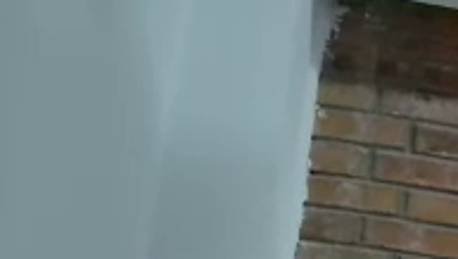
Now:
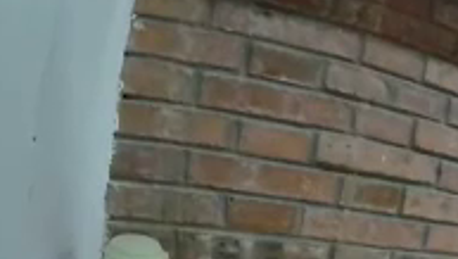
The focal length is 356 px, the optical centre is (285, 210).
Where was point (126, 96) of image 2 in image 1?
[314, 172]
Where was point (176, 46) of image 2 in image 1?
[353, 130]
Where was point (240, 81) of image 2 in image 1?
[407, 158]
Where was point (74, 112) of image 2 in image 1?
[285, 190]
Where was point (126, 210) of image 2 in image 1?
out of view
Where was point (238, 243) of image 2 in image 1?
out of view
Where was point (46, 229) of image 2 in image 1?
out of view
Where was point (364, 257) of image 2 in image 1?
out of view
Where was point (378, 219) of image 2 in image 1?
out of view
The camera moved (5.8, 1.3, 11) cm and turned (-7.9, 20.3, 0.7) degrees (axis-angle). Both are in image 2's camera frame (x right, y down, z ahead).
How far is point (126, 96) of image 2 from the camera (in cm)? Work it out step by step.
In image 1: (314, 172)
Lens distortion: too large to triangulate
Depth by eye ≈ 47.2 cm
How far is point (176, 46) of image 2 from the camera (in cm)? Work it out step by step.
In image 1: (353, 130)
Lens distortion: too large to triangulate
Depth by eye ≈ 47.7 cm
